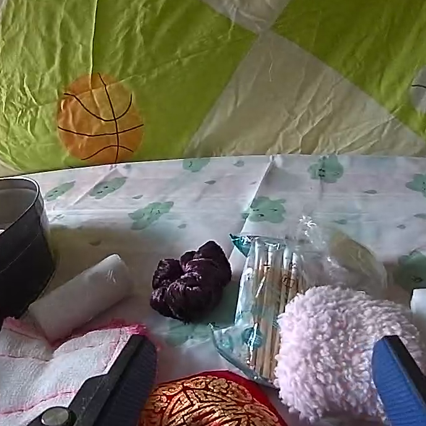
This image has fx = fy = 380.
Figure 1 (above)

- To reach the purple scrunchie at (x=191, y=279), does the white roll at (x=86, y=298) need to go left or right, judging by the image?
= right
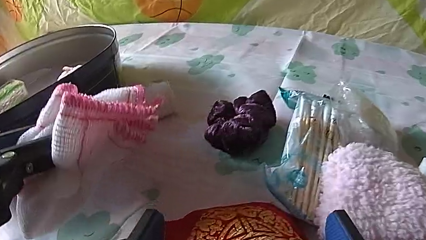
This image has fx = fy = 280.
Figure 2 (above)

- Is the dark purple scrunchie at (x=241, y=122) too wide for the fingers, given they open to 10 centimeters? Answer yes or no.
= No.
